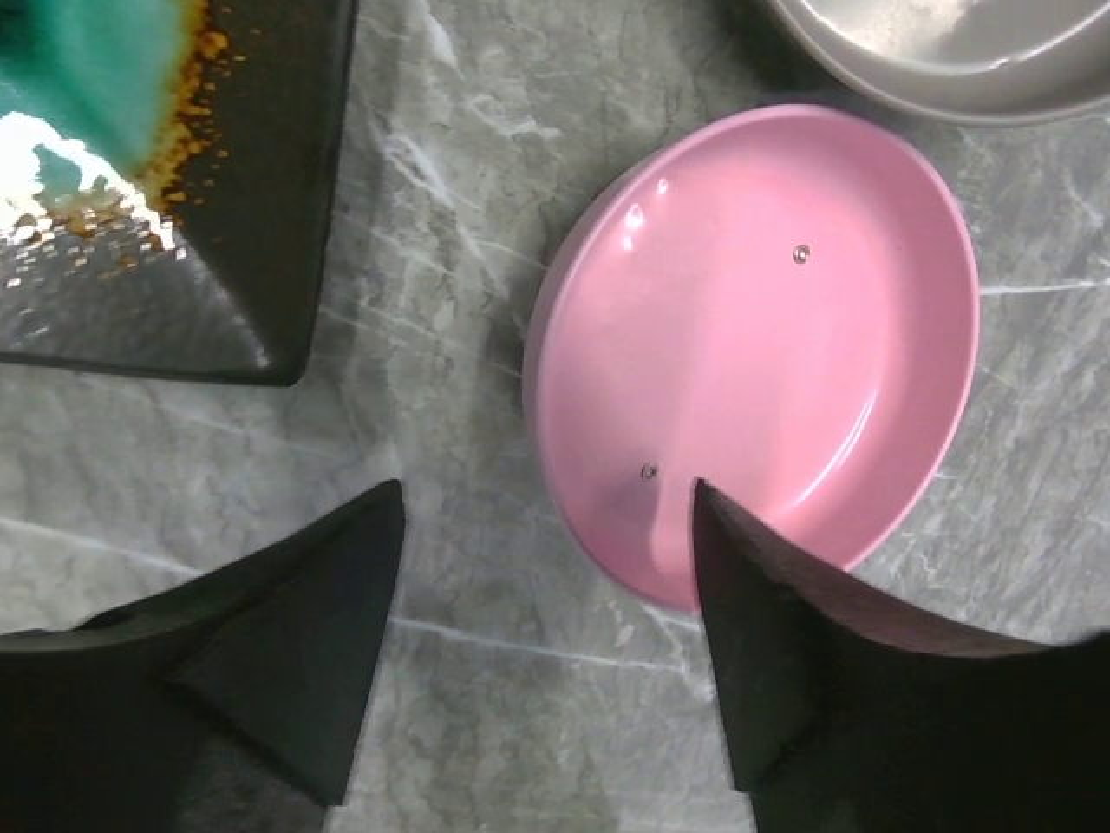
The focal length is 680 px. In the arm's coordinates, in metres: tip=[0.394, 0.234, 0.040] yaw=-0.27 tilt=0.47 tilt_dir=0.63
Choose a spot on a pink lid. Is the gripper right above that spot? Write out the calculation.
Pink lid: pixel (757, 316)
Going straight down, the gripper lands at: (543, 497)
Error right in the image ~ 0.061 m
Error up in the image ~ 0.027 m
Image right, in the arm's axes = (cos(yaw), sin(yaw)) = (cos(-0.27), sin(-0.27)) = (0.964, -0.267)
Image up, in the arm's axes = (-sin(yaw), cos(yaw)) = (0.267, 0.964)
Move = error right * image right + error up * image up = 0.061 * (0.964, -0.267) + 0.027 * (0.267, 0.964) = (0.066, 0.010) m
Target = tip + move = (0.394, 0.234) + (0.066, 0.010) = (0.460, 0.244) m
Length of the move = sqrt(0.066**2 + 0.010**2) = 0.067 m
Lined up (within 0.02 m)? 0.067 >= 0.02, so no
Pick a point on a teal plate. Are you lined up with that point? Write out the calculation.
Teal plate: pixel (170, 129)
Going straight down, the gripper lands at: (543, 497)
Error right in the image ~ -0.056 m
Error up in the image ~ 0.076 m
Image right, in the arm's axes = (cos(yaw), sin(yaw)) = (cos(-0.27), sin(-0.27)) = (0.964, -0.267)
Image up, in the arm's axes = (-sin(yaw), cos(yaw)) = (0.267, 0.964)
Move = error right * image right + error up * image up = -0.056 * (0.964, -0.267) + 0.076 * (0.267, 0.964) = (-0.034, 0.088) m
Target = tip + move = (0.394, 0.234) + (-0.034, 0.088) = (0.360, 0.322) m
Length of the move = sqrt((-0.034)**2 + 0.088**2) = 0.094 m
Lined up (within 0.02 m)? 0.094 >= 0.02, so no
